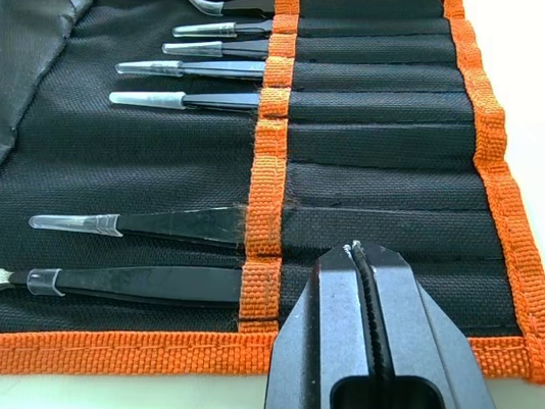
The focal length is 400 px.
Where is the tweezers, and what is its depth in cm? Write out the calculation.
Location: (256, 50)
Endpoints: (162, 49), (267, 49)
Apparent size = 267 - 162 = 105 px
Physical size ~ 4.2 cm
Distance = focal length * physical size / apparent size = 400 * 4.2 / 105 = 16.0 cm
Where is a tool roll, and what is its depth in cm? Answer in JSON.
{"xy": [372, 140], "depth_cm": 12.4}
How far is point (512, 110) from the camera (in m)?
0.14
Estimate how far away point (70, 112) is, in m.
0.13
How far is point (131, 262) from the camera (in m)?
0.11
